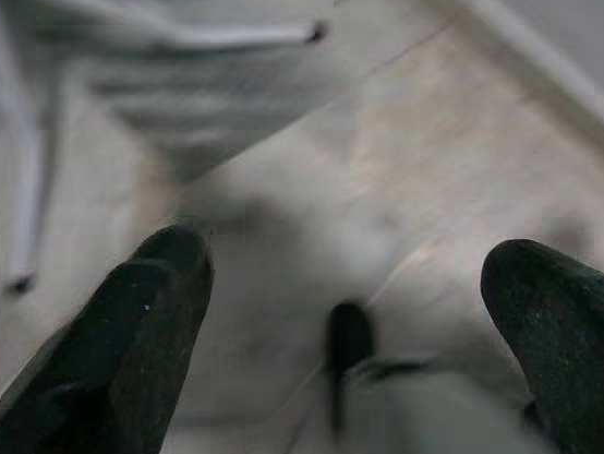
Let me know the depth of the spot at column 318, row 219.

663 millimeters

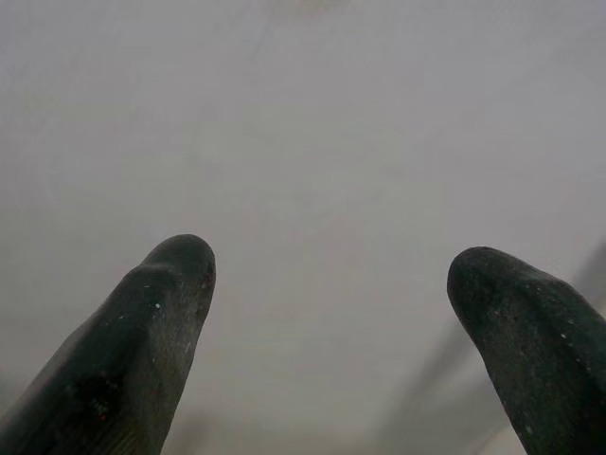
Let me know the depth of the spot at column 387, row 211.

246 millimeters

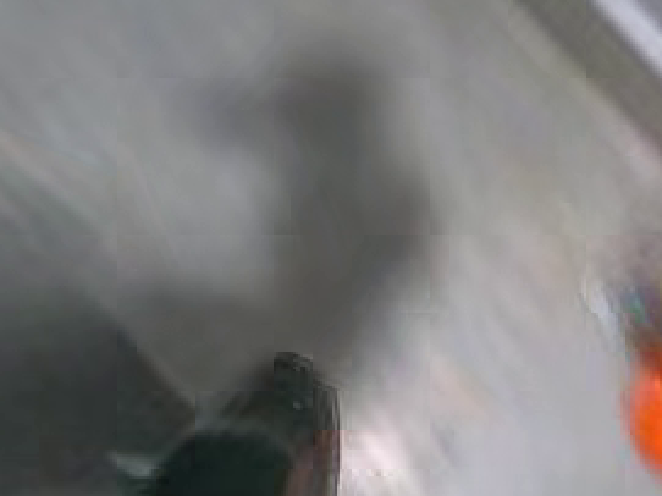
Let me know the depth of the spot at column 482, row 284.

623 millimeters

